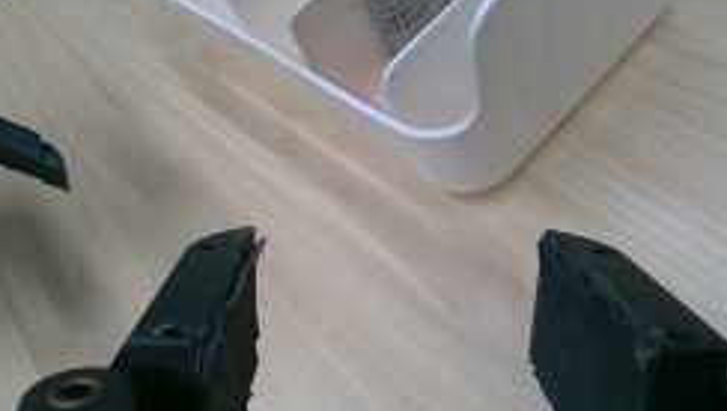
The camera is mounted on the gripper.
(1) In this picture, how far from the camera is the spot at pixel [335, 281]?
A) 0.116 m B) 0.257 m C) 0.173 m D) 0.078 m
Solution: B) 0.257 m
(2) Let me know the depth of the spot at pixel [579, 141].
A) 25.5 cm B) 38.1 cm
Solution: A) 25.5 cm
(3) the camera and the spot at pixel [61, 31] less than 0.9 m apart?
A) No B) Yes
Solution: B) Yes
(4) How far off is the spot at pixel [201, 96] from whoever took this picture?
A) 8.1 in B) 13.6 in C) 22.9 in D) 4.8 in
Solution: B) 13.6 in
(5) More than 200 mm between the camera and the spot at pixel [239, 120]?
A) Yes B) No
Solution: A) Yes
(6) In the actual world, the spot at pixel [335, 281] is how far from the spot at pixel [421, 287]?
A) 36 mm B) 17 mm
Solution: A) 36 mm
